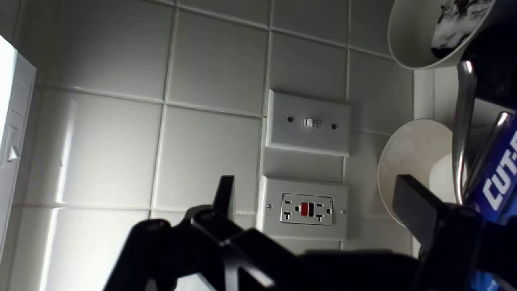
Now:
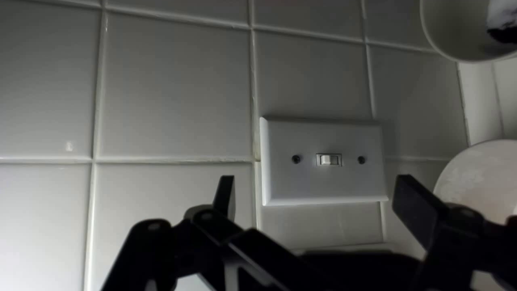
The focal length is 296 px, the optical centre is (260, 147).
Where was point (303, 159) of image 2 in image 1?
[294, 120]
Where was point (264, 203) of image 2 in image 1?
[266, 145]
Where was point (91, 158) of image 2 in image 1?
[163, 101]
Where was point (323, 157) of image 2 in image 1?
[308, 120]
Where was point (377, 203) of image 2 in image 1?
[341, 157]
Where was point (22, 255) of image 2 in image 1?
[121, 152]
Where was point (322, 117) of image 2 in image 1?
[311, 95]
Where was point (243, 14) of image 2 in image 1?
[265, 19]
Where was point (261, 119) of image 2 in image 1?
[270, 91]
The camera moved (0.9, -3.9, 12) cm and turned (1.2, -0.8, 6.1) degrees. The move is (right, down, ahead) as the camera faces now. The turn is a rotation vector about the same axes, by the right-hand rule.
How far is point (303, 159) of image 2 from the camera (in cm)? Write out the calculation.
In image 1: (294, 120)
Lens distortion: small
Corrected for the turn = (294, 120) rotated by (-1.2, 0.8, -6.1) degrees = (295, 123)
Parallax in y = 123 − 159 = -36 px
Pixels from centre = 123 − 147 = -24 px
Depth = (focal length × move down − pixels from centre × move ahead) / parallax = (296 × (-3.9) − (-24) × 12) / (-36) = (-1154.4 − (-288)) / (-36) = -866.4 / (-36) = 24.1 cm
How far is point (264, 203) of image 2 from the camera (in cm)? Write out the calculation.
In image 1: (266, 145)
Lens distortion: small
Corrected for the turn = (266, 145) rotated by (-1.2, 0.8, -6.1) degrees = (270, 150)
Parallax in y = 150 − 203 = -53 px
Pixels from centre = 150 − 147 = 3 px
Depth = (focal length × move down − pixels from centre × move ahead) / parallax = (296 × (-3.9) − 3 × 12) / (-53) = (-1154.4 − 36) / (-53) = -1190.4 / (-53) = 22.5 cm
